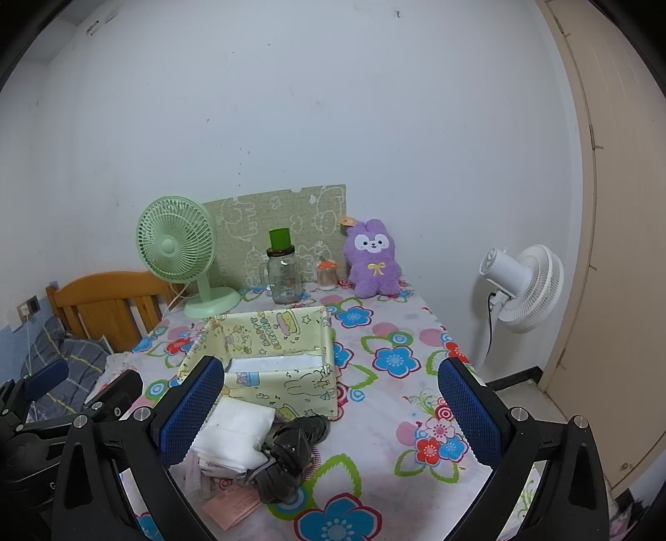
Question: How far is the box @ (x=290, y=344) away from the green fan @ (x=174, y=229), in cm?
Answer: 36.0 centimeters

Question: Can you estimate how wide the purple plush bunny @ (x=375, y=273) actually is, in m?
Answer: 0.119 meters

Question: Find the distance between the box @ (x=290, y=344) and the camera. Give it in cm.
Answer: 41.8 centimeters

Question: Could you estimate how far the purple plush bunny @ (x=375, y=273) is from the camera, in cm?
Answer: 62.5 centimeters

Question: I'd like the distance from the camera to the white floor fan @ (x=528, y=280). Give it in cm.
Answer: 59.1 centimeters

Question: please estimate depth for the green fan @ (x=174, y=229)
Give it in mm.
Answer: 481 millimeters

